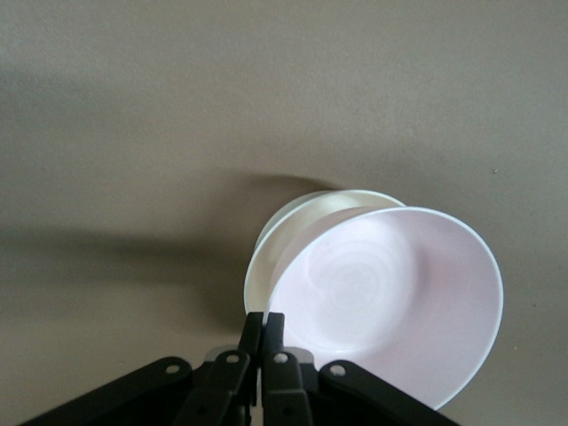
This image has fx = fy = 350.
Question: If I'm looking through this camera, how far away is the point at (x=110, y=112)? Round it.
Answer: Maybe 19 cm.

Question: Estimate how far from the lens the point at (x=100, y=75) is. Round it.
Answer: The camera is 18 cm from the point at (x=100, y=75).

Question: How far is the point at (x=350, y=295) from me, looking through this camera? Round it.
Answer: 20 cm or so.

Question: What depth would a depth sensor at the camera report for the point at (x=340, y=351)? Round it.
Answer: The point at (x=340, y=351) sits about 20 cm away.

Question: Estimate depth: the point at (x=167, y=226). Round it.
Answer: Roughly 21 cm from the viewpoint.

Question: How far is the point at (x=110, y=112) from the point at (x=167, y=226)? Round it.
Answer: I'd say 7 cm.

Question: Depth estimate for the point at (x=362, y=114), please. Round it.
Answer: Looks like 22 cm.

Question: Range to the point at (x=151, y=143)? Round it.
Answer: About 20 cm.

